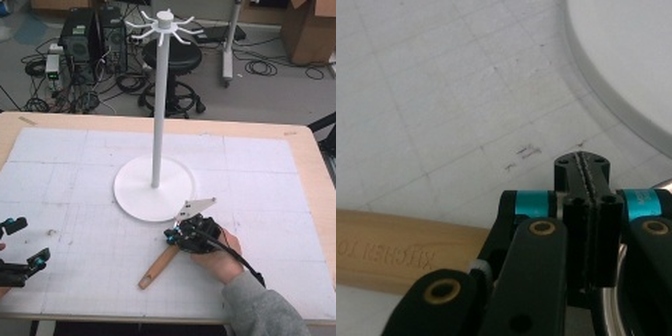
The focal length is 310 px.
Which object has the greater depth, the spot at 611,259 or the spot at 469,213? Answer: The spot at 469,213.
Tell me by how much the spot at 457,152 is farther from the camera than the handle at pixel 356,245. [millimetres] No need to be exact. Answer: 29 mm.
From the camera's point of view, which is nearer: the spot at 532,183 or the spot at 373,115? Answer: The spot at 532,183.
